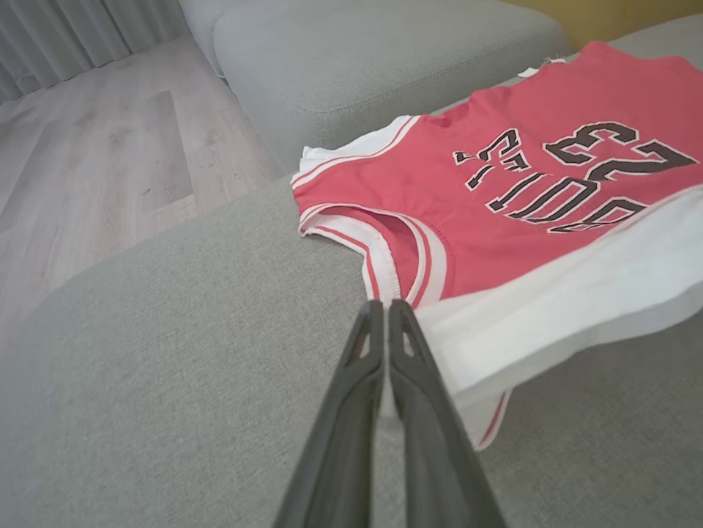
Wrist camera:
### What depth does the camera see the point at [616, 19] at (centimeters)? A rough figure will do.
61

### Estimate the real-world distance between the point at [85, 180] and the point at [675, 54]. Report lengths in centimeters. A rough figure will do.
176

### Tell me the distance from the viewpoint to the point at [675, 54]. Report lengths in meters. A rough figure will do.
0.37

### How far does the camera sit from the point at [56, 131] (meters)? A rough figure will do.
1.98

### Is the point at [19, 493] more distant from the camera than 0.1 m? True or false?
true

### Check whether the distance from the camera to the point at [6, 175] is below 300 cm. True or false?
true

